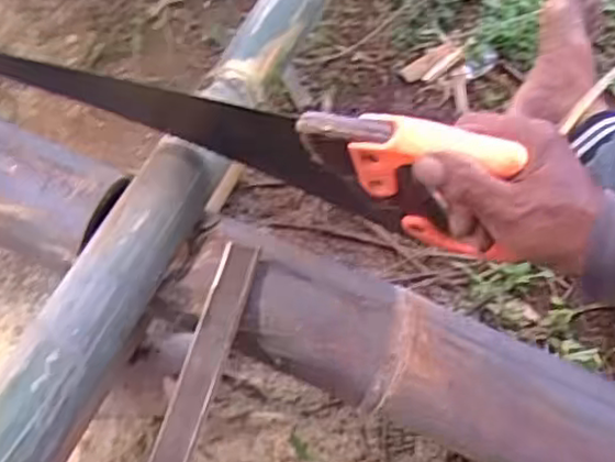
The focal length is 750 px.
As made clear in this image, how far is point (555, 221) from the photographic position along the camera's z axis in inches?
17.05

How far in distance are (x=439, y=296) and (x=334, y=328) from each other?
0.232 m

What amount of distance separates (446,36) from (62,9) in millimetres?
535

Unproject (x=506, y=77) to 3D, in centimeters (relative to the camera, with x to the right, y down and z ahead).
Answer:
(25.6, -19.7, 96.8)

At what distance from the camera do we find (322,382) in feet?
1.870

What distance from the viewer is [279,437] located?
65.9 centimetres

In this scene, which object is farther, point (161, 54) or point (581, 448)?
point (161, 54)

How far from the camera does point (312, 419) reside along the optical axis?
67.3cm

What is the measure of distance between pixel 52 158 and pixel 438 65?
1.795 ft

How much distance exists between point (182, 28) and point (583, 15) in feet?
1.659

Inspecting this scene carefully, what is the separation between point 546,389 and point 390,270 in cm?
24.7

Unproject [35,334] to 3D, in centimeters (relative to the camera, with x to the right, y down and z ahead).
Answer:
(-17.4, 6.6, 47.1)

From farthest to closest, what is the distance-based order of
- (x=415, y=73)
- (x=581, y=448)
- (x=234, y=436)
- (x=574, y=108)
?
(x=415, y=73) > (x=574, y=108) > (x=234, y=436) > (x=581, y=448)

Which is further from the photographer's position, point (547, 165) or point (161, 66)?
point (161, 66)

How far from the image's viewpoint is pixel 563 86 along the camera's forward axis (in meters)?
0.828

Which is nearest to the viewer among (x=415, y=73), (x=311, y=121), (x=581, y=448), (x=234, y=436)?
(x=311, y=121)

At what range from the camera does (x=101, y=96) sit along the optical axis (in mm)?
540

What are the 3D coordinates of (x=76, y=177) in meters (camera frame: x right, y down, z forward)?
(-0.181, -0.042, 0.579)

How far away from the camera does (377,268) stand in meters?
0.771

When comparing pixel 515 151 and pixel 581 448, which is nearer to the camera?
pixel 515 151

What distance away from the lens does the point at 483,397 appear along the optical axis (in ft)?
1.792

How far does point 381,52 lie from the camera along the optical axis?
3.224 feet

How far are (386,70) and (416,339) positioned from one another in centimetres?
50.4
